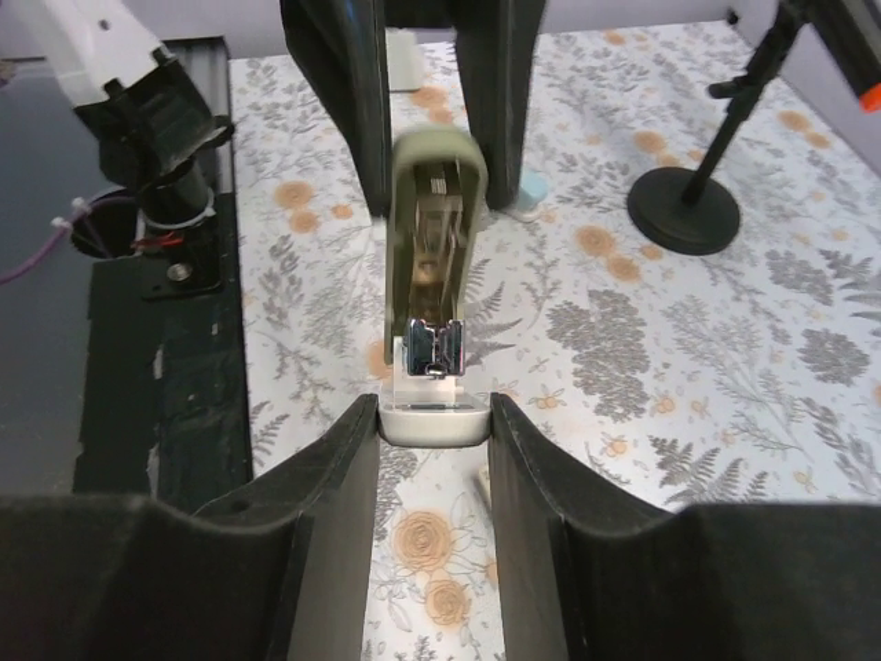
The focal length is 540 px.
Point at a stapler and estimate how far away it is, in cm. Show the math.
Position in the image: (438, 168)
Edges: (434, 127), (434, 446)
Size in pixels = 446 - 127 = 319 px
True size ~ 8.5 cm
Distance from the camera = focal length * true size / size in pixels = 540 * 8.5 / 319 = 14.4 cm
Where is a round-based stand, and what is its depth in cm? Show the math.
Position in the image: (702, 227)
Edges: (633, 186), (734, 236)
Size in pixels = sqrt((734 - 633)**2 + (236 - 186)**2) = 113 px
True size ~ 10.9 cm
Distance from the camera = focal length * true size / size in pixels = 540 * 10.9 / 113 = 52.1 cm
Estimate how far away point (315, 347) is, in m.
0.446
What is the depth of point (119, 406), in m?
0.409
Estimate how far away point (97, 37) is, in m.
0.365
